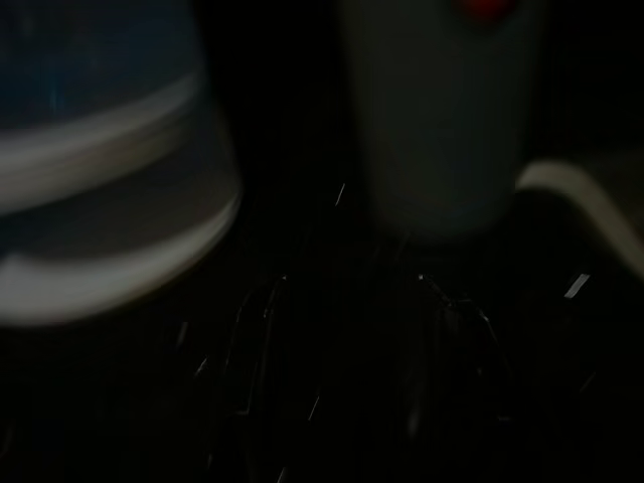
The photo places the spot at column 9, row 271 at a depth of 27.6 cm.
